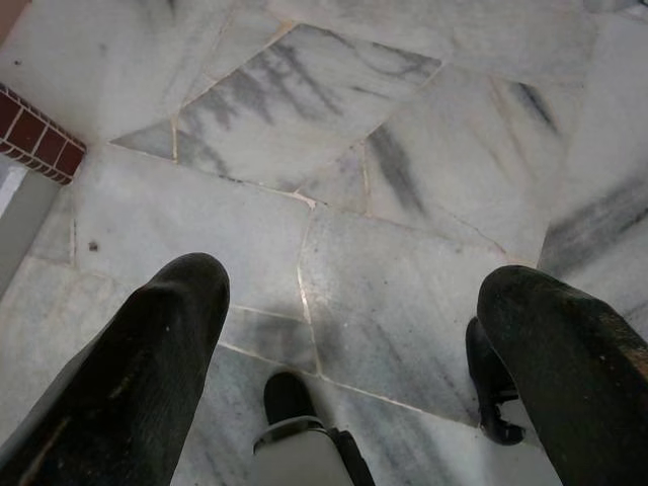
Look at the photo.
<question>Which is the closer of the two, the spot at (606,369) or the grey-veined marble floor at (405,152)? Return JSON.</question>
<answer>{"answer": "spot at (606,369)"}</answer>
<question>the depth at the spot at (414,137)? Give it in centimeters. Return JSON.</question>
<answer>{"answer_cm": 71}</answer>
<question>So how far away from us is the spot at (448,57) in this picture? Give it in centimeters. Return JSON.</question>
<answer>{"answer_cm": 73}</answer>
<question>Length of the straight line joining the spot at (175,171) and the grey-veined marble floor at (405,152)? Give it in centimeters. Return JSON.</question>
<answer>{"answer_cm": 39}</answer>
